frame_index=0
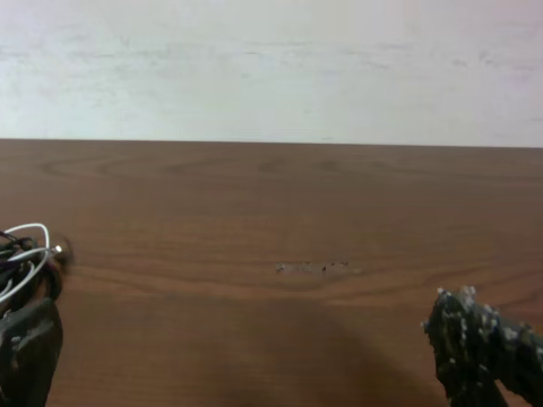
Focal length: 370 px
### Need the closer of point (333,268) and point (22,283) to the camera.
Point (22,283) is nearer.

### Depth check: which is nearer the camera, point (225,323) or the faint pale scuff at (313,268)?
Point (225,323), by the look of it.

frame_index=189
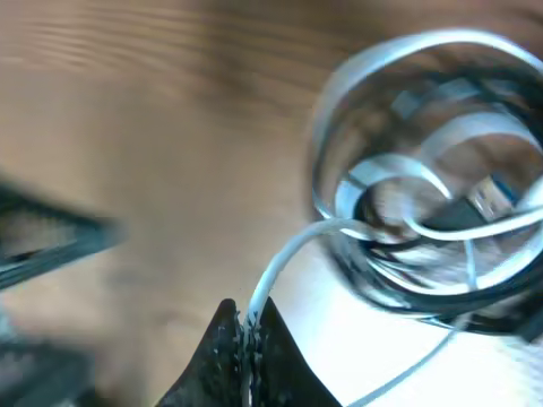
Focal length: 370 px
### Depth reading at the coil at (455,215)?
0.187 m.

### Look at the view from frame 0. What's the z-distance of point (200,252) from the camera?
I'd say 0.366 m.

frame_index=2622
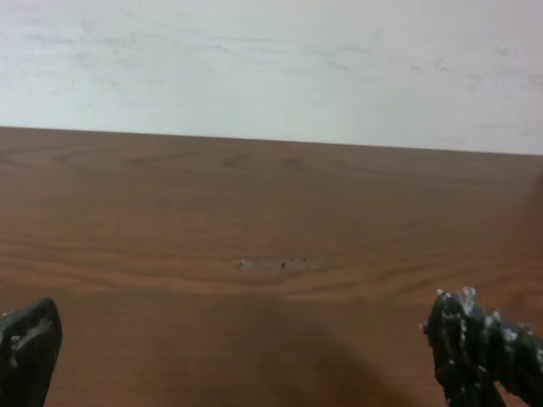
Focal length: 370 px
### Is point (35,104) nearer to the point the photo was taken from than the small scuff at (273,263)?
no

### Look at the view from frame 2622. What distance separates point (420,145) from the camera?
Somewhere near 0.637 m.

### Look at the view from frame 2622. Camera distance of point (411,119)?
Depth: 0.611 m.

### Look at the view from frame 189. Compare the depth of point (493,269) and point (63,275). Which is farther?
Point (63,275) is the farther one.

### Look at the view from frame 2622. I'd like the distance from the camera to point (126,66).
It's 0.527 m away.

